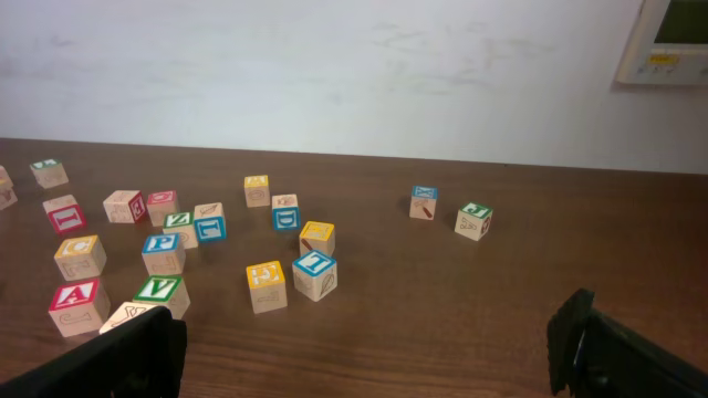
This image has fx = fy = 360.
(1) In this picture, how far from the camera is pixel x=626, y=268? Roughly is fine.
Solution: Close to 0.38 meters.
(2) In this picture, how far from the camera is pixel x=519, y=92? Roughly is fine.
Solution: Close to 0.56 meters.
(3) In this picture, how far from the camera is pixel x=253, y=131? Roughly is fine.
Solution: Close to 0.64 meters.
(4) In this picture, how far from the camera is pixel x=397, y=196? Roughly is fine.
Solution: Close to 0.51 meters.
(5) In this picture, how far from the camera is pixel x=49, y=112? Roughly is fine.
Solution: Close to 0.66 meters.
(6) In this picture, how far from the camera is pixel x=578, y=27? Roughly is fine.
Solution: Close to 0.51 meters.
